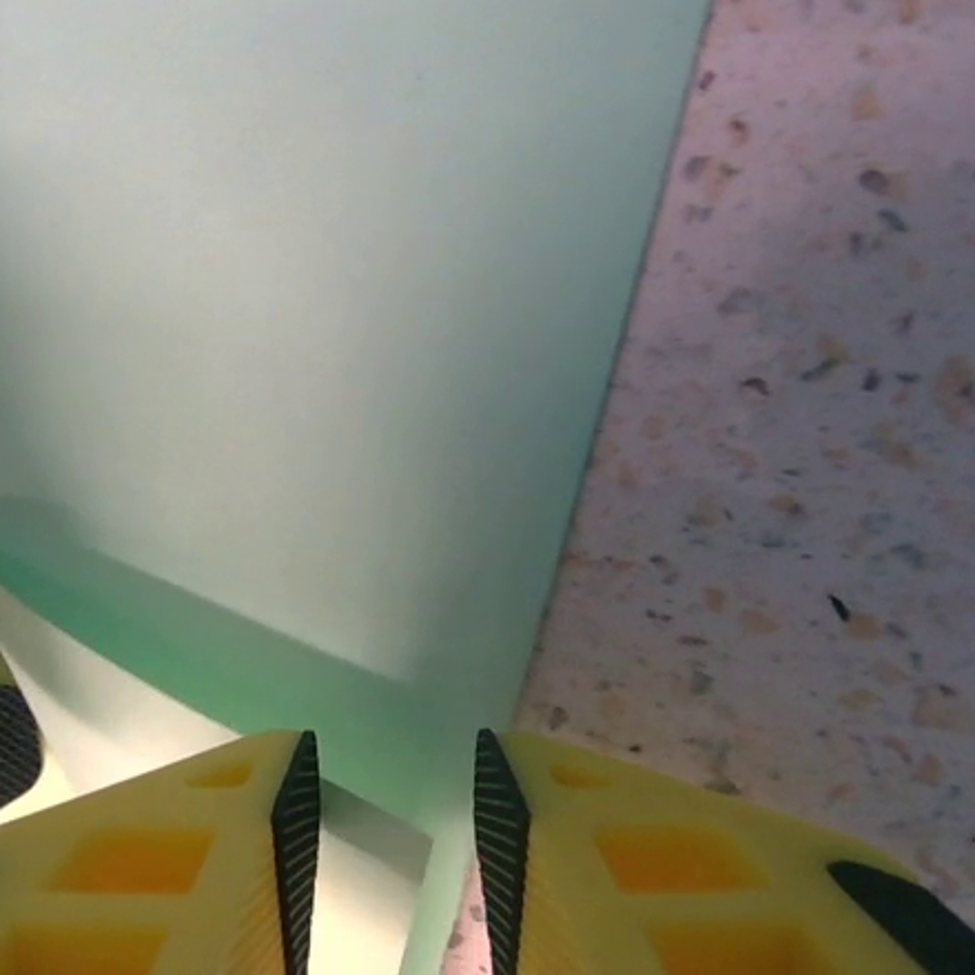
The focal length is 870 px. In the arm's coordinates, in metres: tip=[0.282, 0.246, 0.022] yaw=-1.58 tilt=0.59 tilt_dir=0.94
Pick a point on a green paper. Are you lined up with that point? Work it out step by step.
Green paper: pixel (304, 182)
Where the gripper would land: (454, 720)
Error right in the image ≈ -0.019 m
Error up in the image ≈ 0.065 m
Image right, in the arm's axes = (cos(yaw), sin(yaw)) = (cos(-1.58), sin(-1.58)) = (-0.009, -1.000)
Image up, in the arm's axes = (-sin(yaw), cos(yaw)) = (1.000, -0.009)
Move = error right · image right + error up · image up = -0.019 · (-0.009, -1.000) + 0.065 · (1.000, -0.009) = (0.065, 0.018) m
Goal = tip + move = (0.282, 0.246) + (0.065, 0.018) = (0.347, 0.264) m
Distance to move = √(0.065² + 0.018²) = 0.067 m
Lined up (within 0.02 m)? 0.067 ≥ 0.02, so no
